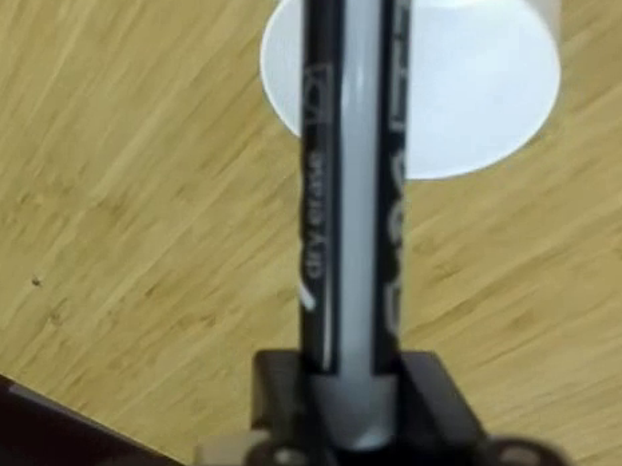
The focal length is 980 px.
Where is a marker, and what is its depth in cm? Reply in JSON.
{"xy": [357, 150], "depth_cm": 15.0}
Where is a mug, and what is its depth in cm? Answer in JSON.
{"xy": [491, 75], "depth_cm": 24.6}
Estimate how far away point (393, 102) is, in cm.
14.9
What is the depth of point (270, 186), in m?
0.418
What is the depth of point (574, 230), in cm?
39.3
